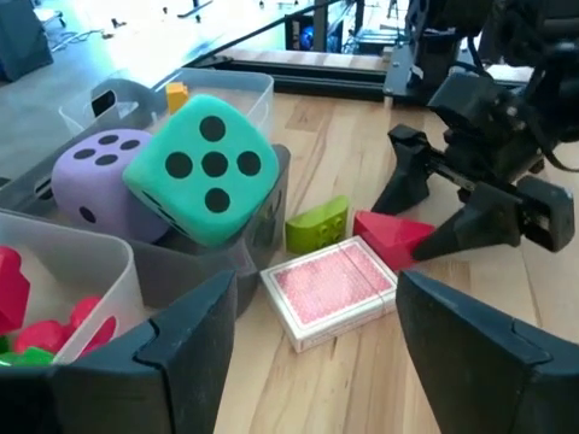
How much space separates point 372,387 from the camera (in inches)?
9.72

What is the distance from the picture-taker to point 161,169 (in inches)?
9.09

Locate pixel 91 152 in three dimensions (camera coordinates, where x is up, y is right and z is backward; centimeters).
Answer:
(5.2, -16.1, -31.4)

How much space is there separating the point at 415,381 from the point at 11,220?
0.934ft

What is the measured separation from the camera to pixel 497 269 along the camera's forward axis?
0.318 metres

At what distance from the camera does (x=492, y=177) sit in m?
0.310

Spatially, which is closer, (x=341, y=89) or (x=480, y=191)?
(x=480, y=191)

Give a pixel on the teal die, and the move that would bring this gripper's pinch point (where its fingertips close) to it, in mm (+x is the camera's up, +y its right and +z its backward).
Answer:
[209,153], offset (59, -59, -132)

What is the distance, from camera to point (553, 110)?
301mm

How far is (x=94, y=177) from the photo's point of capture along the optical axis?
0.943ft

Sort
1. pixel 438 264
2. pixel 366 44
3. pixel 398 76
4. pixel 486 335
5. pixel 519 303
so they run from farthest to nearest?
pixel 366 44 > pixel 398 76 > pixel 438 264 > pixel 519 303 > pixel 486 335

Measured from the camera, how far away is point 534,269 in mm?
317

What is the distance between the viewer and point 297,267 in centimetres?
30.2

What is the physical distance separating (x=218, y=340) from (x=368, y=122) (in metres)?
0.471

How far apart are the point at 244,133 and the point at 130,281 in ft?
0.372

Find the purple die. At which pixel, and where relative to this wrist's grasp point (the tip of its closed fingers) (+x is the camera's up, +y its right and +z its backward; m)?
[99,177], offset (0.049, -0.150, -0.178)

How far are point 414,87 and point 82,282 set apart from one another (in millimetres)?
464

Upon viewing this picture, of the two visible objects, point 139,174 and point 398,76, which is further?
point 398,76

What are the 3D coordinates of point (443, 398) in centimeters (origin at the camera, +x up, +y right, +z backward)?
(-3.9, 3.3, -8.2)
